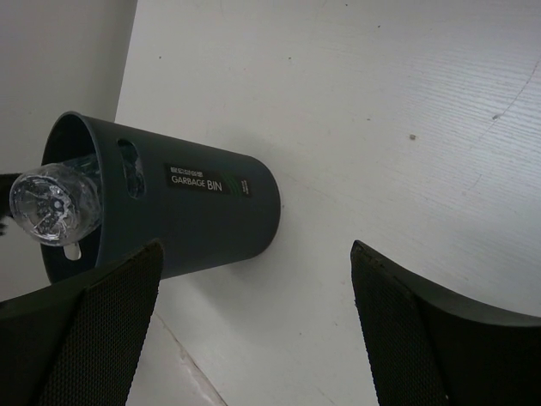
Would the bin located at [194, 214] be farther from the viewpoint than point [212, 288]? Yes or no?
No
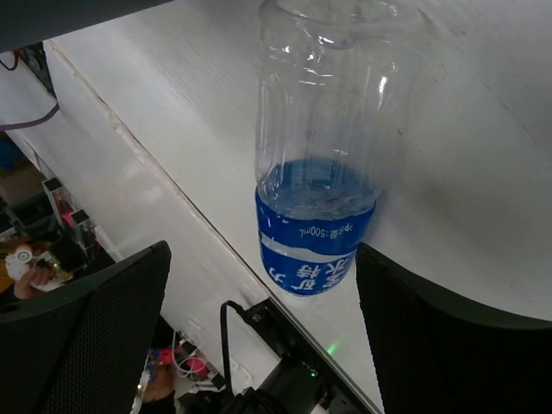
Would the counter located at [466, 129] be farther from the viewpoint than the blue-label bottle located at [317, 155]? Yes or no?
No
